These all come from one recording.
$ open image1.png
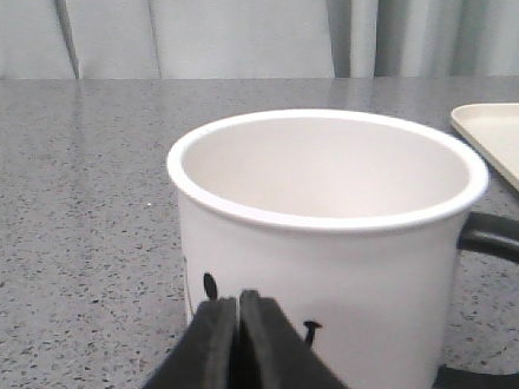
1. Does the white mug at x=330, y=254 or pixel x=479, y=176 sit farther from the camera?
Pixel x=479, y=176.
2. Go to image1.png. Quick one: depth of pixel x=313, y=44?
62.2 centimeters.
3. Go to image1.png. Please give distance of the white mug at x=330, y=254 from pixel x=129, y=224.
20.3 centimeters.
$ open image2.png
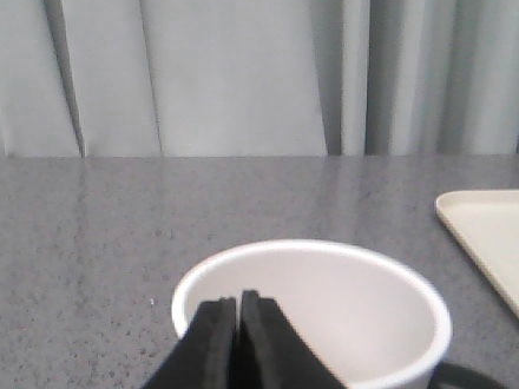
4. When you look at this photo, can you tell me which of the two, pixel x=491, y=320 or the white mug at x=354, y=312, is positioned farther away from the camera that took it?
Pixel x=491, y=320.
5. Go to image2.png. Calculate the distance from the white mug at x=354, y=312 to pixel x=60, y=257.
26.1 centimeters.
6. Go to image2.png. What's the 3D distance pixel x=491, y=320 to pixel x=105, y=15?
46.2 centimeters.
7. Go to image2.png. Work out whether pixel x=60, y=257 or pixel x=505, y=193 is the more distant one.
Pixel x=505, y=193.
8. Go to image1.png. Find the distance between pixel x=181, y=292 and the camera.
26.2 centimeters.
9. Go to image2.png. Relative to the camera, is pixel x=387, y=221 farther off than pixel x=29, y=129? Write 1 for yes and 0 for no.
0
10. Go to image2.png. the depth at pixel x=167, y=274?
40.1 centimeters.
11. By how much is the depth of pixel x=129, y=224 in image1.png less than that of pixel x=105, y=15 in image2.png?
27.1 centimeters.
